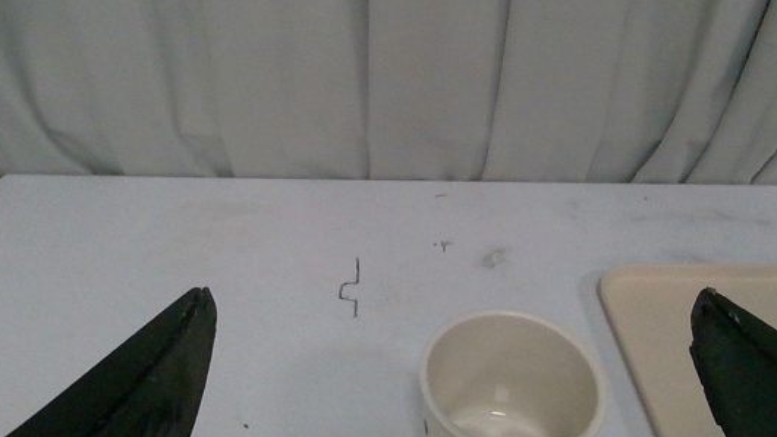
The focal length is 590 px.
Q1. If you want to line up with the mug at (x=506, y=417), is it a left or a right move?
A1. right

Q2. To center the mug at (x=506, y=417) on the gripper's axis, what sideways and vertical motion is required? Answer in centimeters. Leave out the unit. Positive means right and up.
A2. 6.8, -25.8

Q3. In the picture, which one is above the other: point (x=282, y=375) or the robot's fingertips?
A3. the robot's fingertips

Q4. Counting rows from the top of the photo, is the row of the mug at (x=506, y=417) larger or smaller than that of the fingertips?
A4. larger

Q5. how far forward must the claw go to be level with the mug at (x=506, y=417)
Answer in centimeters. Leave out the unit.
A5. 16.9

